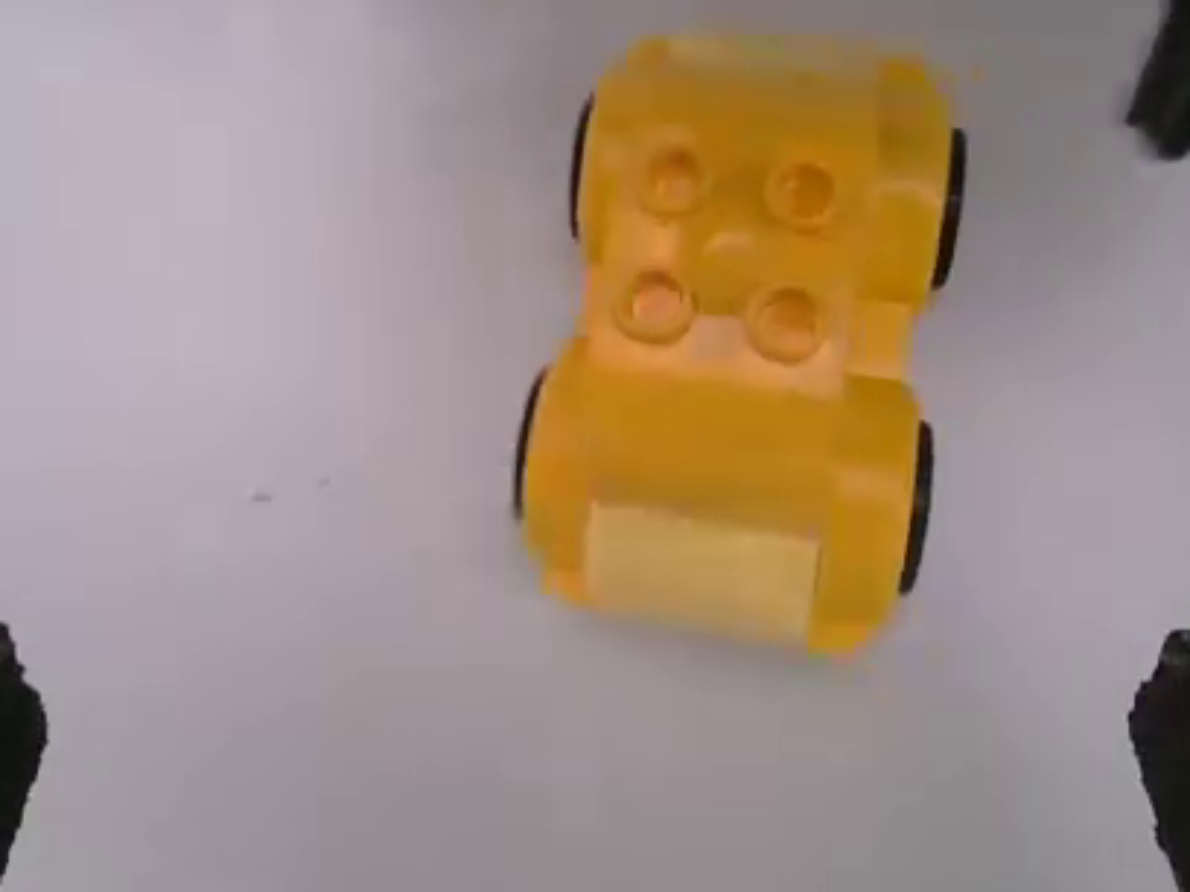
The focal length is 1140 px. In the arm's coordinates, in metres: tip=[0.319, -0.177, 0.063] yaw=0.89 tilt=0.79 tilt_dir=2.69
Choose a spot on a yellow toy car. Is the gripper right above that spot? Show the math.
Yellow toy car: at (713, 473)
Where the gripper would land: (718, 666)
Error right in the image ≈ 0.005 m
Error up in the image ≈ 0.025 m
Image right, in the arm's axes = (cos(yaw), sin(yaw)) = (cos(0.89), sin(0.89)) = (0.629, 0.777)
Image up, in the arm's axes = (-sin(yaw), cos(yaw)) = (-0.777, 0.629)
Move = error right × image right + error up × image up = 0.005 × (0.629, 0.777) + 0.025 × (-0.777, 0.629) = (-0.016, 0.020) m
Target = tip + move = (0.319, -0.177) + (-0.016, 0.020) = (0.303, -0.157) m
Distance to move = √((-0.016)² + 0.020²) = 0.026 m
Lined up (within 0.02 m)? 0.026 ≥ 0.02, so no
